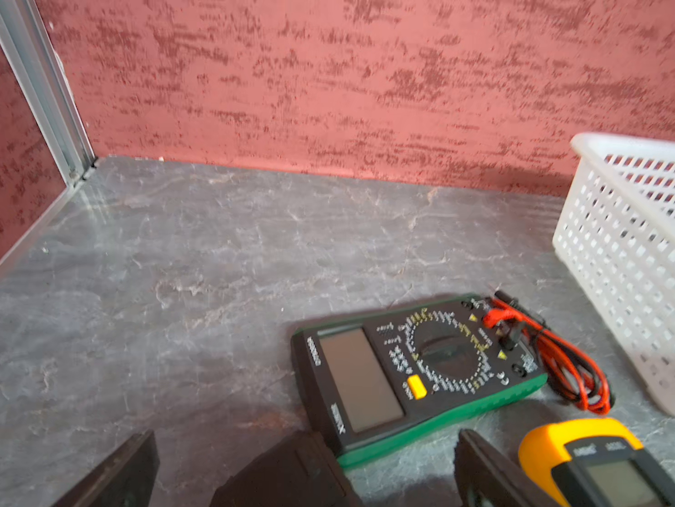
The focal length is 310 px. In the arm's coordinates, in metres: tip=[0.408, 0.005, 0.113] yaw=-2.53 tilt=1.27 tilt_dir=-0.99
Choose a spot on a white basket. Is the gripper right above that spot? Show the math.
White basket: pixel (648, 238)
Spot straight below the gripper: (289, 498)
Error right in the picture ≈ 0.254 m
Error up in the picture ≈ 0.142 m
Picture right, in the arm's axes = (cos(yaw), sin(yaw)) = (cos(-2.53), sin(-2.53)) = (-0.819, -0.574)
Picture up, in the arm's axes = (-sin(yaw), cos(yaw)) = (0.574, -0.819)
Move = error right × picture right + error up × picture up = 0.254 × (-0.819, -0.574) + 0.142 × (0.574, -0.819) = (-0.127, -0.262) m
Goal = tip + move = (0.408, 0.005) + (-0.127, -0.262) = (0.281, -0.257) m
Distance to move = √((-0.127)² + (-0.262)²) = 0.291 m
Lined up (within 0.02 m)? 0.291 ≥ 0.02, so no
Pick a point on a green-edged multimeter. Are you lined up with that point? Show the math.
Green-edged multimeter: pixel (402, 372)
Spot straight below the gripper: (289, 498)
Error right in the picture ≈ 0.073 m
Error up in the picture ≈ 0.070 m
Picture right, in the arm's axes = (cos(yaw), sin(yaw)) = (cos(-2.53), sin(-2.53)) = (-0.819, -0.574)
Picture up, in the arm's axes = (-sin(yaw), cos(yaw)) = (0.574, -0.819)
Move = error right × picture right + error up × picture up = 0.073 × (-0.819, -0.574) + 0.070 × (0.574, -0.819) = (-0.020, -0.099) m
Goal = tip + move = (0.408, 0.005) + (-0.020, -0.099) = (0.388, -0.094) m
Distance to move = √((-0.020)² + (-0.099)²) = 0.101 m
Lined up (within 0.02 m)? 0.101 ≥ 0.02, so no
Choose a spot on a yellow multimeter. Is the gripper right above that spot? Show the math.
Yellow multimeter: pixel (584, 460)
Spot straight below the gripper: (289, 498)
Error right in the picture ≈ 0.160 m
Error up in the picture ≈ 0.020 m
Picture right, in the arm's axes = (cos(yaw), sin(yaw)) = (cos(-2.53), sin(-2.53)) = (-0.819, -0.574)
Picture up, in the arm's axes = (-sin(yaw), cos(yaw)) = (0.574, -0.819)
Move = error right × picture right + error up × picture up = 0.160 × (-0.819, -0.574) + 0.020 × (0.574, -0.819) = (-0.120, -0.108) m
Goal = tip + move = (0.408, 0.005) + (-0.120, -0.108) = (0.288, -0.103) m
Distance to move = √((-0.120)² + (-0.108)²) = 0.161 m
Lined up (within 0.02 m)? 0.161 ≥ 0.02, so no
